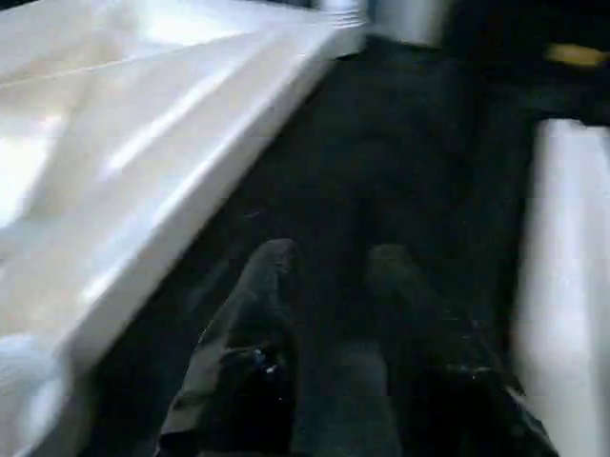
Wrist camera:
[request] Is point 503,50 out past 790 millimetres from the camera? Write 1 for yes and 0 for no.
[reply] 0
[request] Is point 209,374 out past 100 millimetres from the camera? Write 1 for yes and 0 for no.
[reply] 0
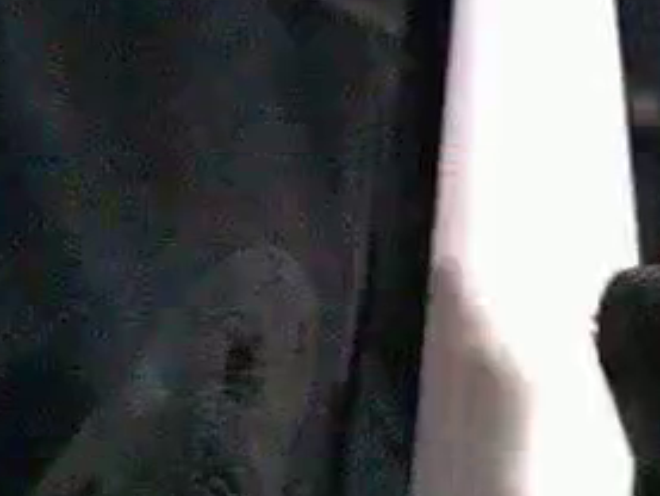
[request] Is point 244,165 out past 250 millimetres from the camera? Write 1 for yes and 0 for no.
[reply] 0
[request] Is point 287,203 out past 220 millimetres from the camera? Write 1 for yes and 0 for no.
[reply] 0
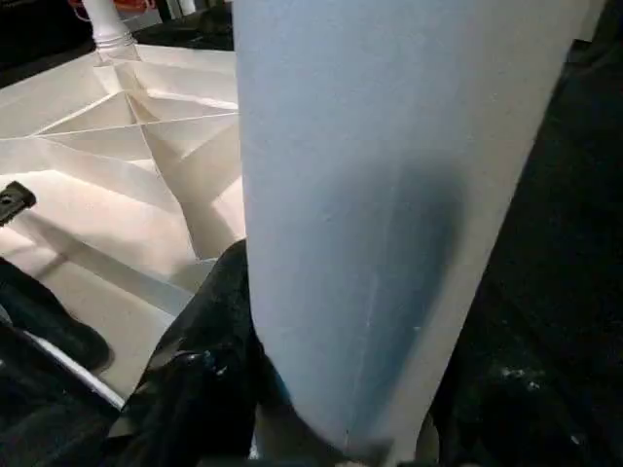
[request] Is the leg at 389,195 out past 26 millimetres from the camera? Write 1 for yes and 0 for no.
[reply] 1
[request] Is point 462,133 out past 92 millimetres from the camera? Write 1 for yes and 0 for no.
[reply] 0
